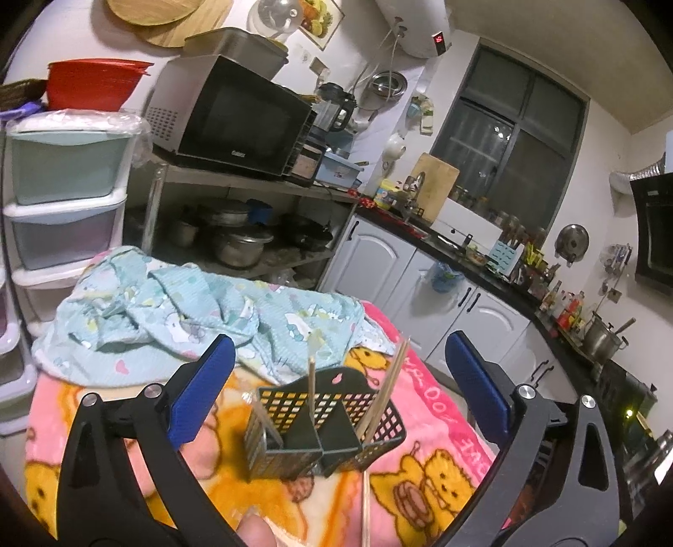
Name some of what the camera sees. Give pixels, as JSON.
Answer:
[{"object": "dark mesh utensil caddy", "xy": [324, 425]}]

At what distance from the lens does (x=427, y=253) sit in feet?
4.489

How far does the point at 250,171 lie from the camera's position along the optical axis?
2.368ft

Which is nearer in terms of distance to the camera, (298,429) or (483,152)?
(298,429)

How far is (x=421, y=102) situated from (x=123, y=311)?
200.1 centimetres

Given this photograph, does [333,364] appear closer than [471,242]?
Yes

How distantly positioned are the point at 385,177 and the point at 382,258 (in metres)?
0.794

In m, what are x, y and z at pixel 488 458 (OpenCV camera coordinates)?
(0.327, 0.409, 0.369)

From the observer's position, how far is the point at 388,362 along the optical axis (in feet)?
1.843

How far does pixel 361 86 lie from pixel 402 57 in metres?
0.458

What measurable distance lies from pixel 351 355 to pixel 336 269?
109.7cm

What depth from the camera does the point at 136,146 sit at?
16.03 inches

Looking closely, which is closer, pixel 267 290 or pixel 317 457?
pixel 317 457

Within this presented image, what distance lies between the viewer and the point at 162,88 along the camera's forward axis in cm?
48.3

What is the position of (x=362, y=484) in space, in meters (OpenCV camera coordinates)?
(0.037, 0.308, 0.273)

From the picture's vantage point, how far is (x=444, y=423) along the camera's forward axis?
0.425 m

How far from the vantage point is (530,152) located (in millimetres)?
1503

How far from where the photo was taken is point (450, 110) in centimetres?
163.2
